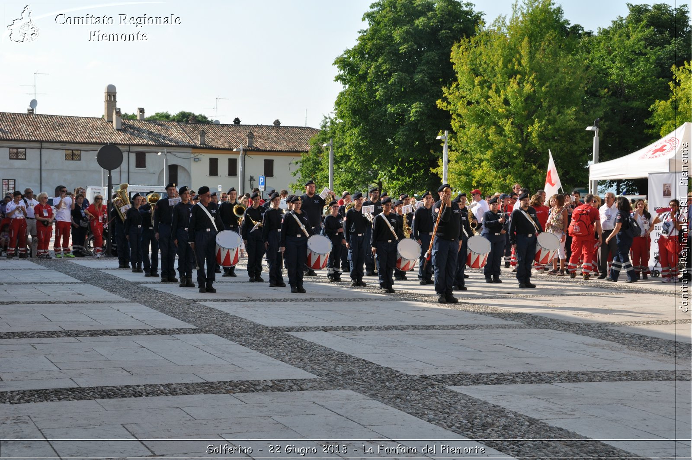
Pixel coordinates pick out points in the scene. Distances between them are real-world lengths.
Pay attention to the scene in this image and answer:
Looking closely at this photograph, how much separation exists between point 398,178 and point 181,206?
3120 cm

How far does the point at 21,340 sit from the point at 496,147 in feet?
102

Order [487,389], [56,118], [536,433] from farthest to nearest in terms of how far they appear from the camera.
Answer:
[56,118] > [487,389] > [536,433]

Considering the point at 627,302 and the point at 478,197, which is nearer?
the point at 627,302

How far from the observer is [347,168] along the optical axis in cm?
4788

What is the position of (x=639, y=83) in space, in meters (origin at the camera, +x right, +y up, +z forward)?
(15.41, 7.70, 42.06)

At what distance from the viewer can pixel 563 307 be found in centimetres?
1266

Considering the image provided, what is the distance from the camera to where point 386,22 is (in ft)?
141

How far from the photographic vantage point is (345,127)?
44906mm

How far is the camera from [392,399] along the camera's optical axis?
627 cm

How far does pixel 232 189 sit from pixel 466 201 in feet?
17.8

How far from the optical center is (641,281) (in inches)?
706

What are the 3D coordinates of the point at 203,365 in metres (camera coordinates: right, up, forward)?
(-1.32, -1.25, 7.39)

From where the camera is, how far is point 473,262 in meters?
15.0

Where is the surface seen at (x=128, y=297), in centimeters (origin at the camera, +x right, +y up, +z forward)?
(-354, -110, 1305)

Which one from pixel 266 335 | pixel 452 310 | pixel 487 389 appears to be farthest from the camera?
pixel 452 310

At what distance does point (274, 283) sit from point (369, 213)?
2613 millimetres

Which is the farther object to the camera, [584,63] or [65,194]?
[584,63]

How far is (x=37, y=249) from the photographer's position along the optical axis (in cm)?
2258

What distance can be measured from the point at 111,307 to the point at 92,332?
2383 millimetres

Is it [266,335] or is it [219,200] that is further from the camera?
[219,200]

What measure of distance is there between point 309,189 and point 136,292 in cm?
546

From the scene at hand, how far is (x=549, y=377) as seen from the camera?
7.23m
